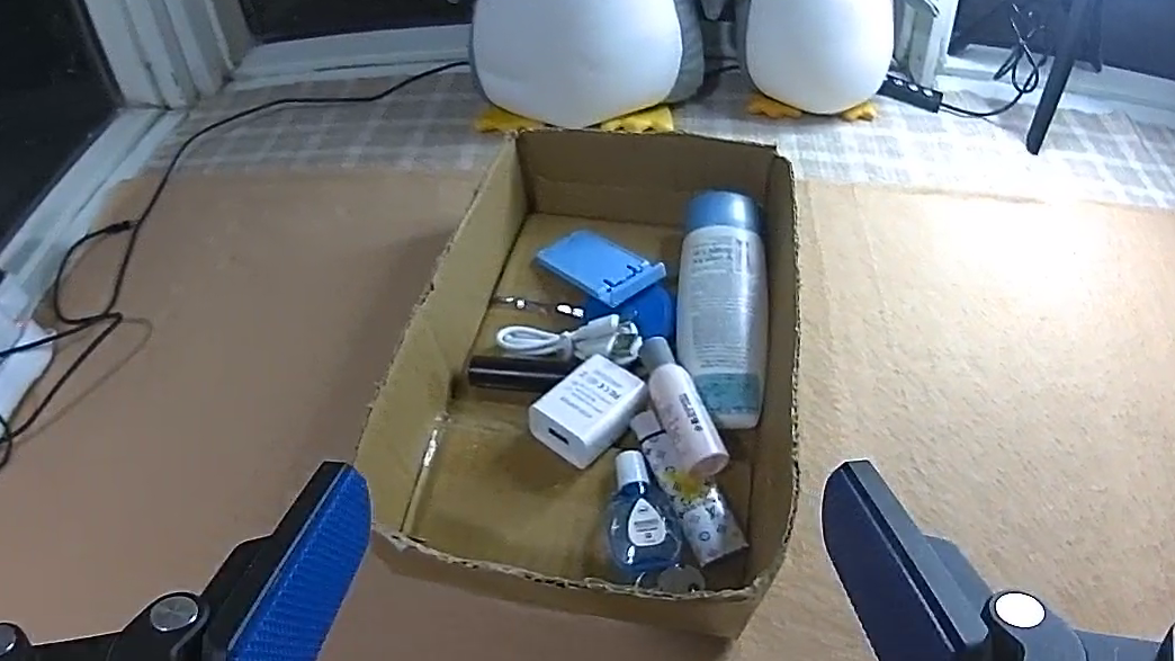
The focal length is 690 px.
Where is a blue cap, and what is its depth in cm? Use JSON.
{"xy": [719, 208], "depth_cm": 38.4}
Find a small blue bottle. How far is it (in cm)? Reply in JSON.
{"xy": [644, 544], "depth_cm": 26.9}
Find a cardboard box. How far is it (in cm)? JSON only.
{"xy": [475, 508], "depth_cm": 30.5}
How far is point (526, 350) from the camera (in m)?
0.357
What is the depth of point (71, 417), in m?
0.350
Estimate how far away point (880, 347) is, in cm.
36.2
